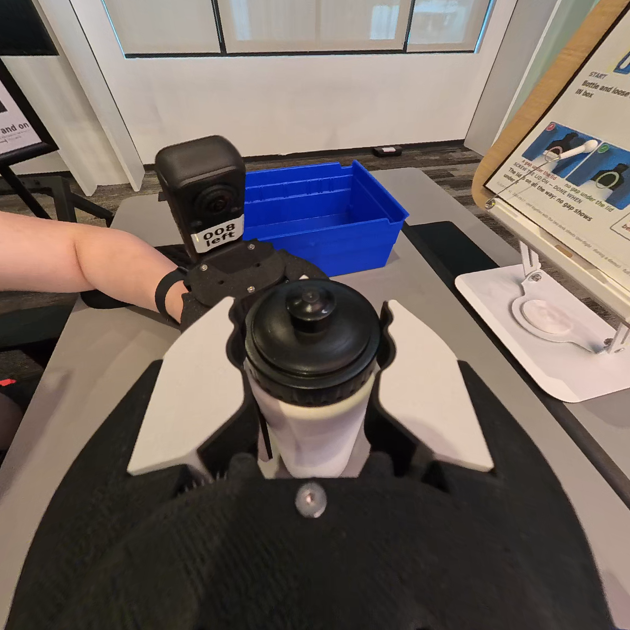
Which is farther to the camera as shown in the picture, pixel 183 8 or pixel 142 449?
pixel 183 8

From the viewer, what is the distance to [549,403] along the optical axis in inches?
12.18

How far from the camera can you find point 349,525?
47mm

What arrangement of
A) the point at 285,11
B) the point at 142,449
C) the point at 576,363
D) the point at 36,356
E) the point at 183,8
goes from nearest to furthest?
the point at 142,449 < the point at 576,363 < the point at 36,356 < the point at 183,8 < the point at 285,11

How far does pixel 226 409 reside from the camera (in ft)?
0.237

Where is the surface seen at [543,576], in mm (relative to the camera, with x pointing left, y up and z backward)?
(-38, -43, -44)

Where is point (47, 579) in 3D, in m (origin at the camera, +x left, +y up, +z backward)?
(0.044, -0.044, -0.044)

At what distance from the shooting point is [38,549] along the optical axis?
0.047 metres

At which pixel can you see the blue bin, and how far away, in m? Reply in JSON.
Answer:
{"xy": [327, 218], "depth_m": 0.563}

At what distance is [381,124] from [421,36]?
67.0 cm

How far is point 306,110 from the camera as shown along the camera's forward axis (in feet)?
7.991

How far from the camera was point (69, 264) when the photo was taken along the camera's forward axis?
349 mm

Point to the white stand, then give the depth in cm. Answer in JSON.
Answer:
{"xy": [546, 344], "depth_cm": 35.6}

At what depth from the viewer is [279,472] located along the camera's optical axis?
262 millimetres

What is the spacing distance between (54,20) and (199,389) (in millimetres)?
2664

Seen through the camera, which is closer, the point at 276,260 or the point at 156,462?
the point at 156,462

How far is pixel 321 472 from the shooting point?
191 mm

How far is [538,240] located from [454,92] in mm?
3373

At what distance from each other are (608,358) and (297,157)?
294.5 centimetres
